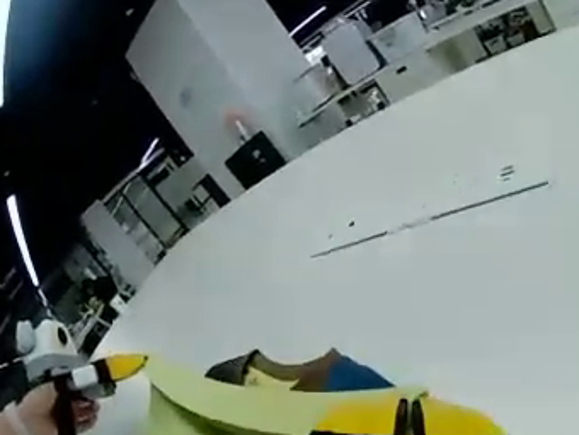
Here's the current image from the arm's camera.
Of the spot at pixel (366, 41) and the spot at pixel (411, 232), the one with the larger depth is the spot at pixel (366, 41).
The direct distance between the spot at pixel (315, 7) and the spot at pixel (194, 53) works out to 3.63m.
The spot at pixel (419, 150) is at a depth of 0.49m.
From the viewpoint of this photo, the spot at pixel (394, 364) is 0.21m away.
